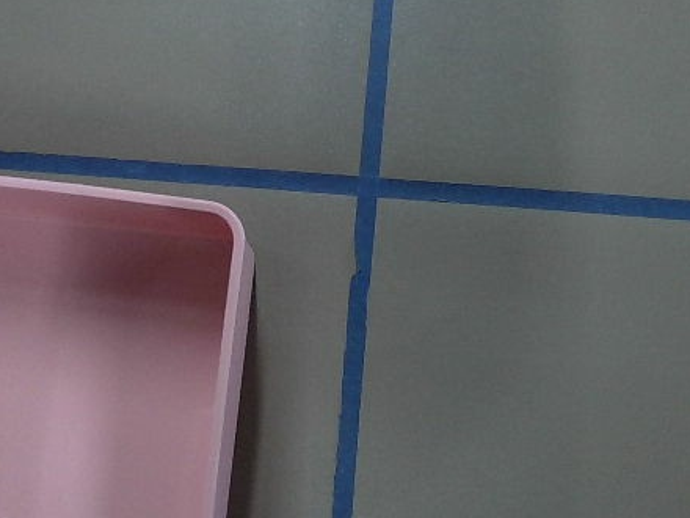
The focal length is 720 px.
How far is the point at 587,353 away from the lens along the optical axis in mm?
372

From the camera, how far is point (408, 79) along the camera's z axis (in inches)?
14.65

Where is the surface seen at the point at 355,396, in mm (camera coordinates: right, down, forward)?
(5, 69, 372)

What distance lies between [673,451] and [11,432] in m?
0.332

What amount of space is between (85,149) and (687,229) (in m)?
0.310

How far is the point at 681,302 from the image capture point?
0.372m

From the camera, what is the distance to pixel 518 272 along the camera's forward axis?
1.220ft

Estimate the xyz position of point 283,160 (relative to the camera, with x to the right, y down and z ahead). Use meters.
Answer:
(-0.032, -0.051, 0.372)

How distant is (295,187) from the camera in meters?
0.372

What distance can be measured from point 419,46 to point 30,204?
0.685 ft

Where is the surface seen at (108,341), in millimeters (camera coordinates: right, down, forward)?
(-122, 43, 371)

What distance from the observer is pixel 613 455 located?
0.371 metres

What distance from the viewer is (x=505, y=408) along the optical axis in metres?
0.372

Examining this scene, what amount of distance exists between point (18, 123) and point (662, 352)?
350 millimetres

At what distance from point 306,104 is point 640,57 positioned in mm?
171

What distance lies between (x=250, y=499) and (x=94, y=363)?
105 millimetres

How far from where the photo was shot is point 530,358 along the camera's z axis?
0.372m

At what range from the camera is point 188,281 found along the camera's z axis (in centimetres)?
37.1
